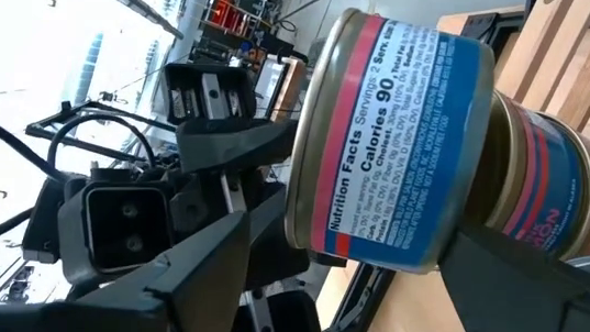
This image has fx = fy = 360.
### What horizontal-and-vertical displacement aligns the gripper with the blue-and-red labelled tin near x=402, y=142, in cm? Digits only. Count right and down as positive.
[1, -3]

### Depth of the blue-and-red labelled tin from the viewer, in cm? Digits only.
9

